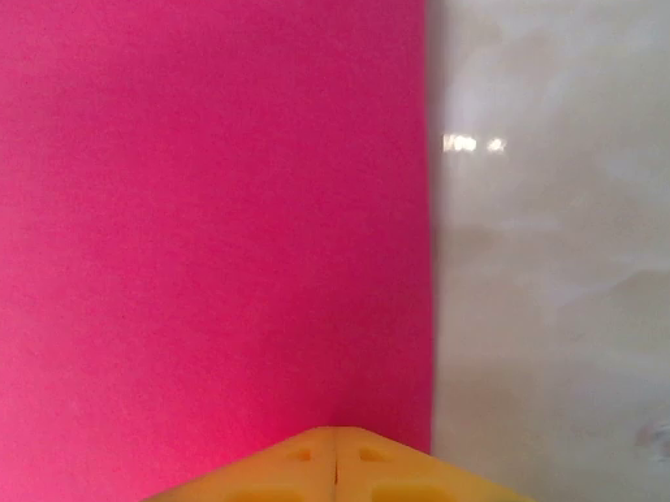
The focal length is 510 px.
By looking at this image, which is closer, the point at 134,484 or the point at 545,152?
the point at 545,152

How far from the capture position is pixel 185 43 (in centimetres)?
9.0

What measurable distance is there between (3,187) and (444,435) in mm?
97

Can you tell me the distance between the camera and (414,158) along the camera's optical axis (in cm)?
8.4

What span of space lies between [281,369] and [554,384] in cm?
4.8

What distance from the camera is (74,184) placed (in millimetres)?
98

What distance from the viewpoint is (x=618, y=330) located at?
0.251 ft

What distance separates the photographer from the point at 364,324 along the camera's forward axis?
0.300 ft

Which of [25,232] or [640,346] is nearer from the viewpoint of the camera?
[640,346]

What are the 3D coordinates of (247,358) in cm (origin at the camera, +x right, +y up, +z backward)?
(-1.7, -2.0, -9.7)

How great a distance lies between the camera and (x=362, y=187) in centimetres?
8.7

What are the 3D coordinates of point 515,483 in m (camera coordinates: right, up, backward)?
(0.032, -0.041, -0.088)

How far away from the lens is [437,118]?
0.08 metres

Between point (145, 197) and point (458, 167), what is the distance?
0.06 meters

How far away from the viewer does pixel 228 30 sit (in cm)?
8.8

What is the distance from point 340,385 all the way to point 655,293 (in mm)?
54

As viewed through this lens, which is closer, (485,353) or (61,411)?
(485,353)

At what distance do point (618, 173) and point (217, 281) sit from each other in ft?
0.23

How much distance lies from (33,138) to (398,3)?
0.07 m

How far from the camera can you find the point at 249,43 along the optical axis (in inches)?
3.45

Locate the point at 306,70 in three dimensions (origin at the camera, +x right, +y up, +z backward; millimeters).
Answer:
(-5, 30, -86)
